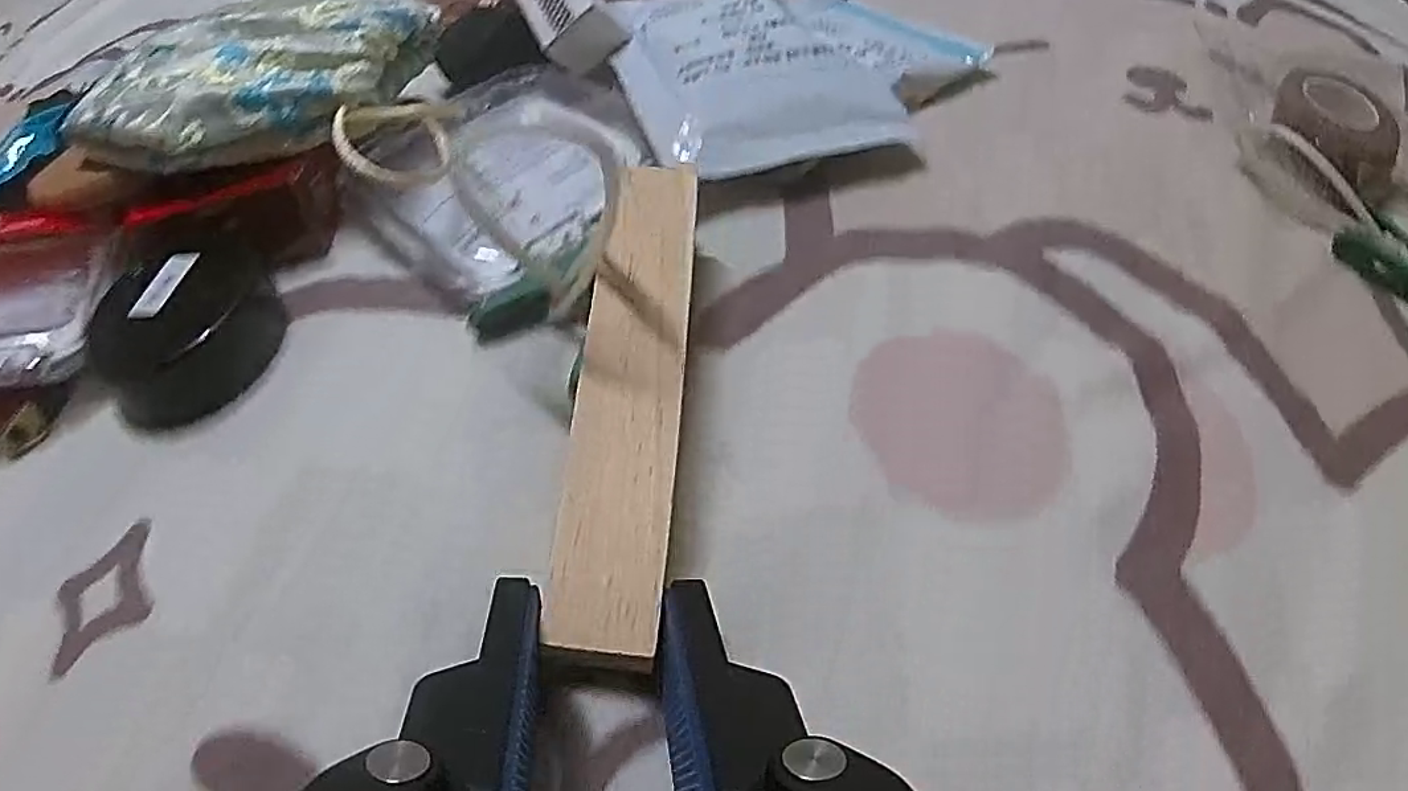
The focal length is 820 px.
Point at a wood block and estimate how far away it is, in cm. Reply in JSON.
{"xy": [602, 585], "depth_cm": 11.6}
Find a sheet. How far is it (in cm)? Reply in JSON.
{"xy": [1072, 483], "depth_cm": 12.7}
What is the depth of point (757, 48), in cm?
19.5
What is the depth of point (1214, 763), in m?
0.089
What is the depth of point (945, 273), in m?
0.165
